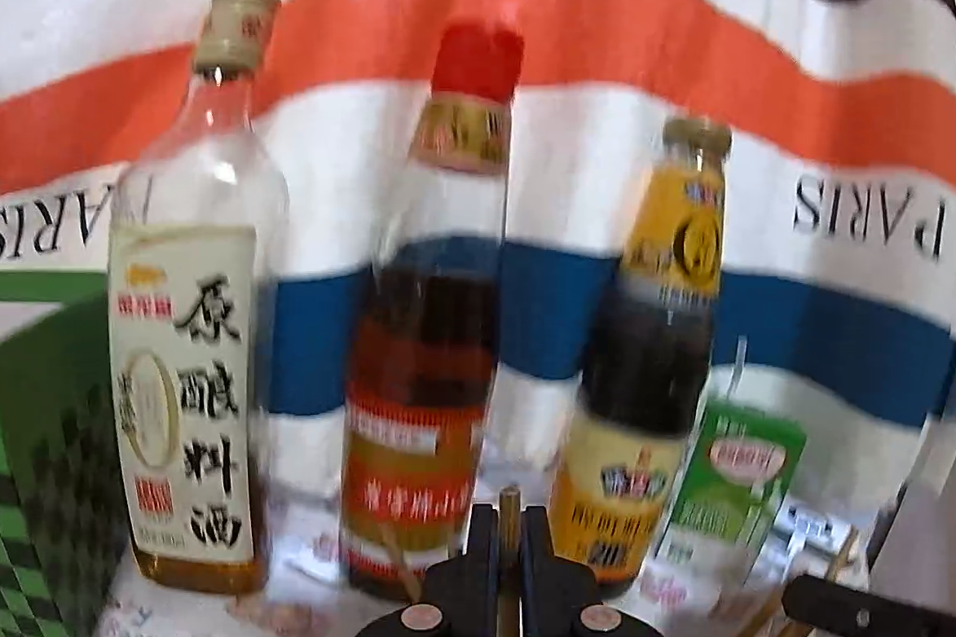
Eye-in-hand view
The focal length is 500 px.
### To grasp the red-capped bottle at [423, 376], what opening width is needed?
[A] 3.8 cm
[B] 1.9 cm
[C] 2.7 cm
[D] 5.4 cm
D

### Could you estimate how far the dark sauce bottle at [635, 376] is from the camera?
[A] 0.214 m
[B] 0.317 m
A

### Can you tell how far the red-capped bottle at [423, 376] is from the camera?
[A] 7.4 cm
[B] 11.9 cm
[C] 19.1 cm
C

